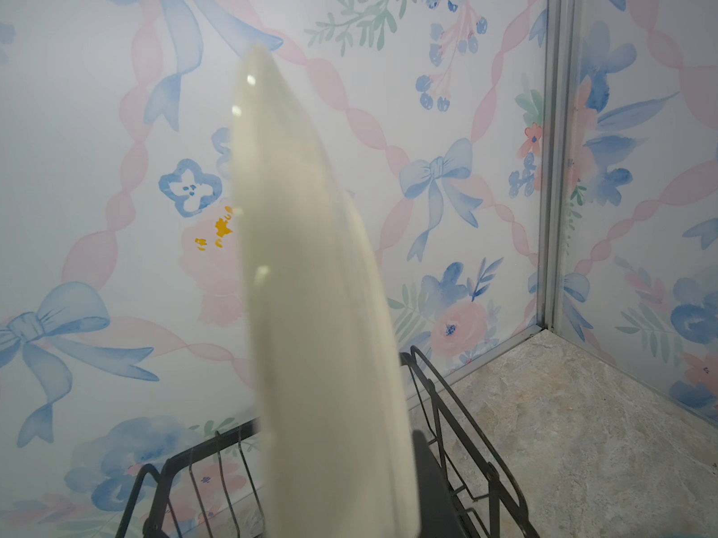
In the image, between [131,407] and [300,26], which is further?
[131,407]

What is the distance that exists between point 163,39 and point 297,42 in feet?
0.457

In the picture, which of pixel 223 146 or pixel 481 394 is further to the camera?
pixel 481 394

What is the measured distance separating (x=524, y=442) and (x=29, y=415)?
67.4 centimetres

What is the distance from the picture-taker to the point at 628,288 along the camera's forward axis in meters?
0.511

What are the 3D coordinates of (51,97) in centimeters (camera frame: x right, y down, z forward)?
(-29.7, -15.6, 31.8)

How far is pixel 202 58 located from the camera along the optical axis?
1.146 ft

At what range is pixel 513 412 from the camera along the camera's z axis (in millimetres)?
510

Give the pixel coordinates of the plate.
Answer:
(319, 326)

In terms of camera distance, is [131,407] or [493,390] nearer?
[131,407]

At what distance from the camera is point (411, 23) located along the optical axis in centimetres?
41.1

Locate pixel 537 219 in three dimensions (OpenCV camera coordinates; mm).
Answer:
(372, -96, 601)

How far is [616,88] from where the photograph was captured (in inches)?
17.19

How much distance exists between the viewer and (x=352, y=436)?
0.072 m

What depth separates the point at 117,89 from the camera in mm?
333

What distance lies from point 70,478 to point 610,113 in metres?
0.924

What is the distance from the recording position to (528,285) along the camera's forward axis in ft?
2.142

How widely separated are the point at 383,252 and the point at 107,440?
45.7 cm
